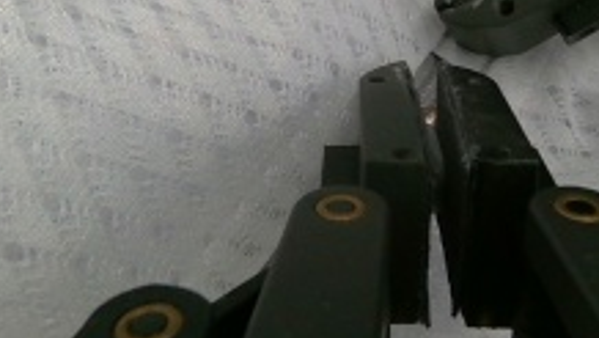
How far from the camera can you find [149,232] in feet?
0.317

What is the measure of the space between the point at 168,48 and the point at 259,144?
23 millimetres

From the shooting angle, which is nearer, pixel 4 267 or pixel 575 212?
pixel 575 212

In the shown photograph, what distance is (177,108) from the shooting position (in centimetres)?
10.2

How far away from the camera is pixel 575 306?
0.181 feet

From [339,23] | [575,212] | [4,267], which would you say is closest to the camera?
[575,212]

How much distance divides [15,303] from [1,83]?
3.2 centimetres

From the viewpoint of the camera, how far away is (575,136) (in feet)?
0.410

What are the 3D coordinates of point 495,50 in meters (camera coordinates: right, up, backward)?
(0.037, 0.022, -0.107)

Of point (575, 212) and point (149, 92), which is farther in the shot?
point (149, 92)

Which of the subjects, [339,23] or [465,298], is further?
[339,23]

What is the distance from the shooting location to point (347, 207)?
71mm

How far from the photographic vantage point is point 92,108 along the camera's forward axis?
97 mm

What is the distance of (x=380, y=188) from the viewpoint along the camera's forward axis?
7.5cm

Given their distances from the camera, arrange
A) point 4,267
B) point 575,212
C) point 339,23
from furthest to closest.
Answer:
point 339,23
point 4,267
point 575,212

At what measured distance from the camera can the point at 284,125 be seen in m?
0.107

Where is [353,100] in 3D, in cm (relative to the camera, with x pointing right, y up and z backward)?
(1.0, 1.3, -11.0)

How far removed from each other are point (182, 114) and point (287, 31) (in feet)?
0.082

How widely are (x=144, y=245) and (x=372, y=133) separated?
0.040 meters

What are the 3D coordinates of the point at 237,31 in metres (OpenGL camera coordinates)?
(-0.011, 0.025, -0.107)

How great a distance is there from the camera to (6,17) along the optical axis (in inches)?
3.74

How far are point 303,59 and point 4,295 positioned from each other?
0.197ft

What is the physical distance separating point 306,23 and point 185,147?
1.30 inches
